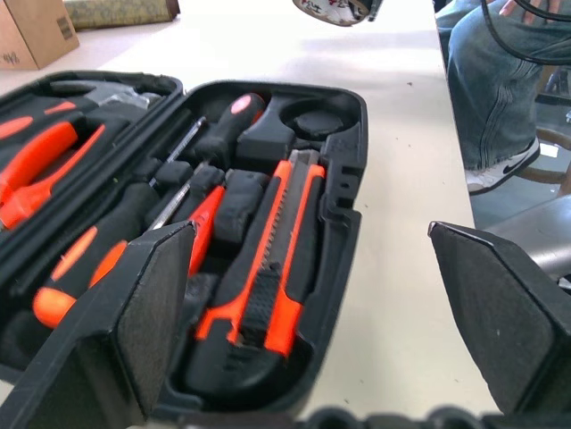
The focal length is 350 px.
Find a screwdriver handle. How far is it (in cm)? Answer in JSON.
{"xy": [86, 263], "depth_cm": 15.7}
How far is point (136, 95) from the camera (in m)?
0.286
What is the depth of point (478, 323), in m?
0.078
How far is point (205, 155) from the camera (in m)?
0.226
